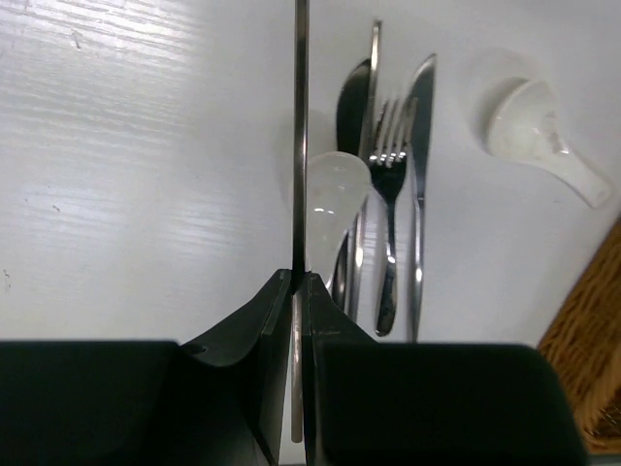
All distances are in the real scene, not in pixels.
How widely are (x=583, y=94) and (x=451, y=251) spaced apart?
11.9 centimetres

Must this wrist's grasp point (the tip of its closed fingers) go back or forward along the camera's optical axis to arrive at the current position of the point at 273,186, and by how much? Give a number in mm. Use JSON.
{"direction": "forward", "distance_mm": 59}

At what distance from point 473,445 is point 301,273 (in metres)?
0.116

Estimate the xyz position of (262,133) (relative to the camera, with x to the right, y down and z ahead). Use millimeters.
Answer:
(-25, -53, 194)

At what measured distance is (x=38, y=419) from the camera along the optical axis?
0.030 metres

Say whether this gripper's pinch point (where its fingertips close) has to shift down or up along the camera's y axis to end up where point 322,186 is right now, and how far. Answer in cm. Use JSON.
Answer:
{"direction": "up", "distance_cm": 4.2}

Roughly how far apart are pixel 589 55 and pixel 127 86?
0.245 metres

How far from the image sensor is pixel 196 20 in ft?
0.547

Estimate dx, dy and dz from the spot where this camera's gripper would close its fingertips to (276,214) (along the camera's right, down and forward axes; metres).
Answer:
(-0.013, -0.029, 0.066)

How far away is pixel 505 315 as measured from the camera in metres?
0.292

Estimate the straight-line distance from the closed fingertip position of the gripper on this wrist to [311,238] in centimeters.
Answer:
6.8

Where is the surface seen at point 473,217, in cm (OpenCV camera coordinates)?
(10.5, -1.2, 24.5)

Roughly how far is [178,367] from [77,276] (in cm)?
20.3

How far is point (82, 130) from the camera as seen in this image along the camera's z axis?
0.177 meters

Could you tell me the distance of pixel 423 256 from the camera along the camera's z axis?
0.250 metres

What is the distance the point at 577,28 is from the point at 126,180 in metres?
0.251

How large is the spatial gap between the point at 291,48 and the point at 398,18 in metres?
0.054

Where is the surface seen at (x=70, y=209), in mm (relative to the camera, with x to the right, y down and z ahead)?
(-122, -14, 191)

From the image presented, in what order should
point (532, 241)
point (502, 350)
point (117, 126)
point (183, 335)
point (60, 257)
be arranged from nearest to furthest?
point (502, 350) < point (117, 126) < point (60, 257) < point (183, 335) < point (532, 241)

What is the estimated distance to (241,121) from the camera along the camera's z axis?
190 mm

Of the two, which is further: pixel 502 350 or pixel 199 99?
pixel 199 99

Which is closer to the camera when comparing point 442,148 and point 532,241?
point 442,148

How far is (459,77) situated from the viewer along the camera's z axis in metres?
0.202

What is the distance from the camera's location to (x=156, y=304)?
226mm

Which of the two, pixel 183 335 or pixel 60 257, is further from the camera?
pixel 183 335

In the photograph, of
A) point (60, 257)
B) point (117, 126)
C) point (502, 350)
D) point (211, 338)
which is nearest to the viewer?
point (502, 350)

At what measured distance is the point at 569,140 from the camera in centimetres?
23.4
